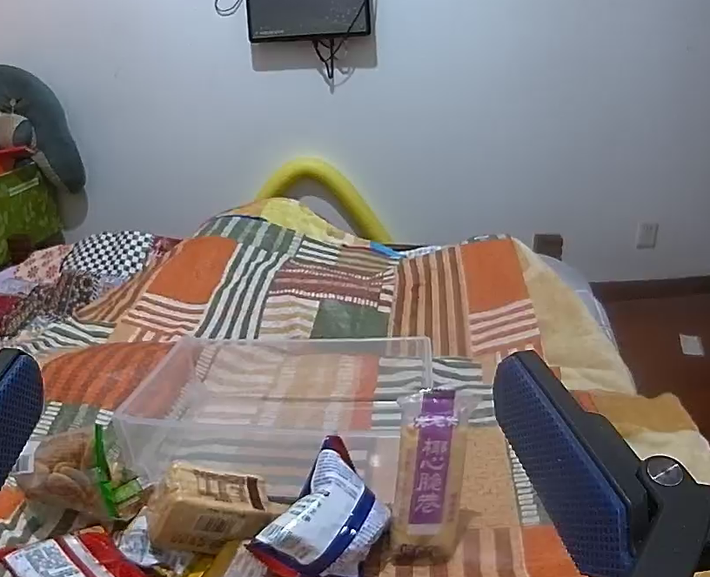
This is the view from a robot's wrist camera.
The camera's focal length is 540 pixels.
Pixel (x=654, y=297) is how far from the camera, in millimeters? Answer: Roughly 1890mm from the viewpoint.
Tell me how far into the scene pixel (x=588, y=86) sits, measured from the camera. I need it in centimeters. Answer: Roughly 161.1cm.
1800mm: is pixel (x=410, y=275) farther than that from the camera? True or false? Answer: false
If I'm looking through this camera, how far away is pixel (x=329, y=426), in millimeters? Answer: Somewhere near 513mm.
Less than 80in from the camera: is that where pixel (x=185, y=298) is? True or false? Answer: true
